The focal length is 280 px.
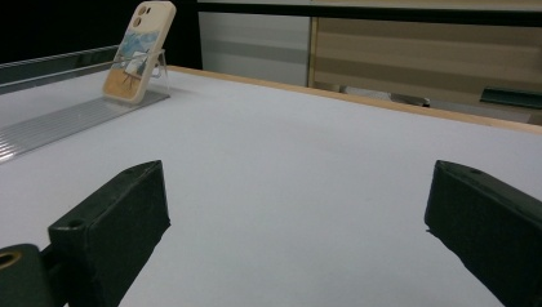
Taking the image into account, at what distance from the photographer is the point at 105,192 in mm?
67

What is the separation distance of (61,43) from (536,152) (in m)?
1.54

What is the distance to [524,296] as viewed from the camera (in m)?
0.07

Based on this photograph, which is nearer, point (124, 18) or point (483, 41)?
point (483, 41)

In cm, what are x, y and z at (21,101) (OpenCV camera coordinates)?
(-28.0, -5.9, 31.1)

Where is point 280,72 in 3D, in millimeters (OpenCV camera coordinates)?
(55, -462, 1606)

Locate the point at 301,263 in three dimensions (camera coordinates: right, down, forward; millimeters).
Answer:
(20, 72, 182)

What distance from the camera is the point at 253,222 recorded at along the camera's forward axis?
0.21 m

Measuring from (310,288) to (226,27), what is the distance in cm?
171.7

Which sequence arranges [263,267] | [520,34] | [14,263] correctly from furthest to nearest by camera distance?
1. [520,34]
2. [263,267]
3. [14,263]

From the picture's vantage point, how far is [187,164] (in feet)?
0.93

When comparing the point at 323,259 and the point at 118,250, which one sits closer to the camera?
the point at 118,250

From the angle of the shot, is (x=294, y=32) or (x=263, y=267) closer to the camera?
(x=263, y=267)

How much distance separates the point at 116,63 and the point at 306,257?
1.177ft

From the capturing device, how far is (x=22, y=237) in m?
0.20

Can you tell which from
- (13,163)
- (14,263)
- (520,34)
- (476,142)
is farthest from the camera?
(520,34)

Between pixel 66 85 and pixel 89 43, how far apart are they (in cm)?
116.7

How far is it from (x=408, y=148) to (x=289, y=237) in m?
0.19

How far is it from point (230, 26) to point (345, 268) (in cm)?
169.1

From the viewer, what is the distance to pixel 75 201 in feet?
0.76

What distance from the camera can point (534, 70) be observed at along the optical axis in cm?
110.2

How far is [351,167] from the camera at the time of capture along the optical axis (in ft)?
0.92

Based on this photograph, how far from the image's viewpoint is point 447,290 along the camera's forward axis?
0.541 feet
